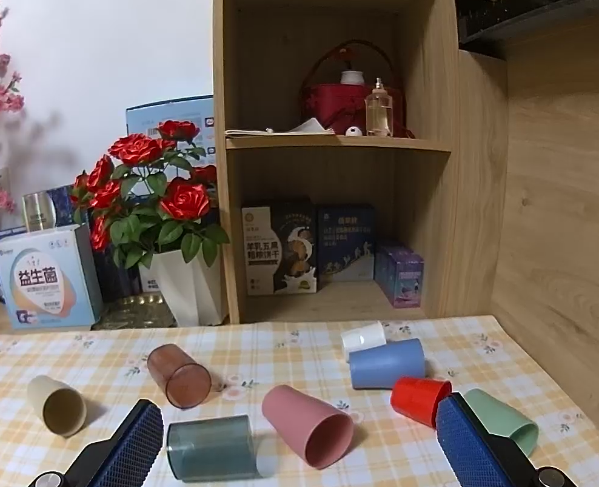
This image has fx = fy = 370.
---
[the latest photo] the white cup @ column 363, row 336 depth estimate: 571 mm.
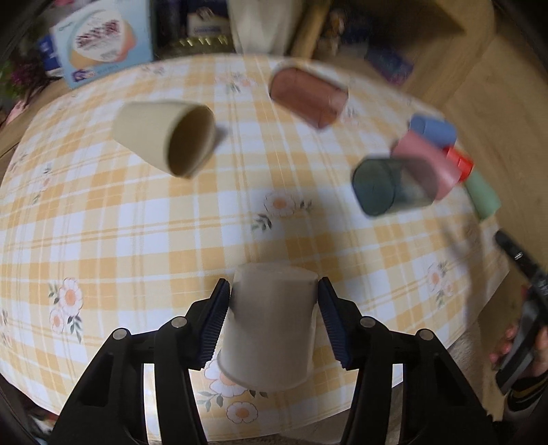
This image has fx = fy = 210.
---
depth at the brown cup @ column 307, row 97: 222 mm.
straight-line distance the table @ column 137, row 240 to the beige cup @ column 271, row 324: 146 mm.
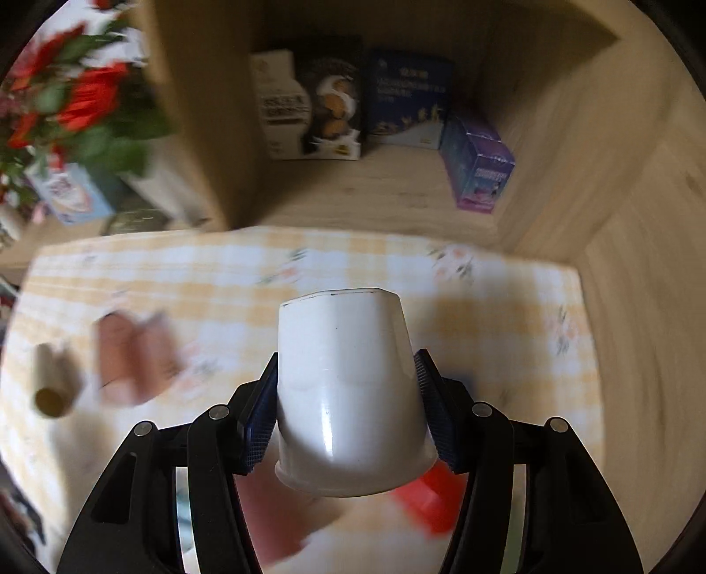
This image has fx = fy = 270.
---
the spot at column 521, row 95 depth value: 254 mm.
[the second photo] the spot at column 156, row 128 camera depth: 140 mm.
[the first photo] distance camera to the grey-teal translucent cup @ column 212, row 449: 333 mm.
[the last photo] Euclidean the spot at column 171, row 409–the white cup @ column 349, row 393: 266 mm.
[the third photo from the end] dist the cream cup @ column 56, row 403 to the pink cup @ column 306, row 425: 360 mm.
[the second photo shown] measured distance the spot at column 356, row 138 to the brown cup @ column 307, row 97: 102 mm.
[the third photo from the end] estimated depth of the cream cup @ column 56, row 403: 412 mm.
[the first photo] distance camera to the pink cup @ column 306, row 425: 358 mm.
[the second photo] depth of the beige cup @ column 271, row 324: 94 mm.
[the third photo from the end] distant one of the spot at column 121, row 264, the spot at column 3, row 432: The spot at column 121, row 264.
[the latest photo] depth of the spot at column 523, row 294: 308 mm.
